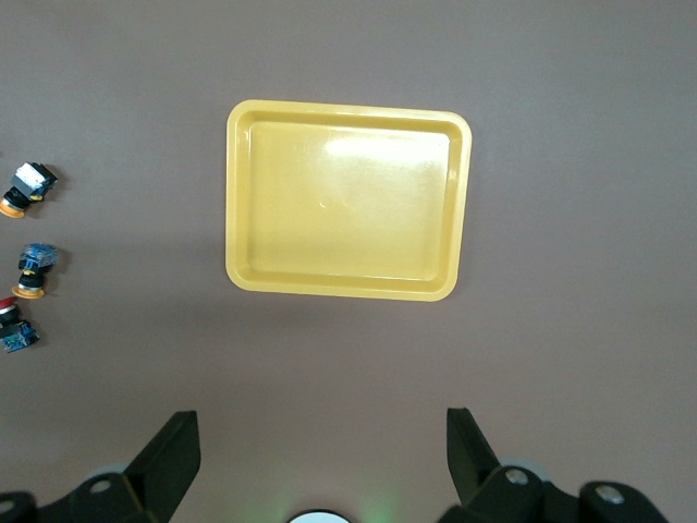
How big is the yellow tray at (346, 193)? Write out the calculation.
Real size ≈ 33.2 cm
Edges: (226, 193), (464, 208)
Size in the image = √((464 − 226)² + (208 − 193)²) = 238 px
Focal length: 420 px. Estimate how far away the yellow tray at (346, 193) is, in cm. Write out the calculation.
Distance = focal length × real size ÷ size in the image = 420 × 33.2 ÷ 238 = 58.6 cm
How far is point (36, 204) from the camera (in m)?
0.620
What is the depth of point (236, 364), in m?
0.659
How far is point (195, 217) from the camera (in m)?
0.619
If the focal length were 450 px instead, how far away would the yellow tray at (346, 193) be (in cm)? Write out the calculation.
Distance = focal length × real size ÷ size in the image = 450 × 33.2 ÷ 238 = 62.8 cm
